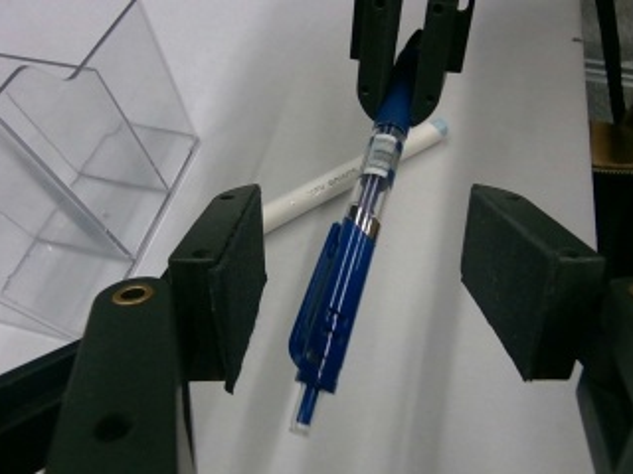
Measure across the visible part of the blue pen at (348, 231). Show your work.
Actual span ~ 1.3 cm
Opposite edges: (331, 227), (375, 239)
Apparent span = sqrt((375 - 331)**2 + (239 - 227)**2) = 46 px
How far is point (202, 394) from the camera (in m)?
0.178
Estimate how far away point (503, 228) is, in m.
0.090
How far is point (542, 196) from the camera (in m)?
0.220
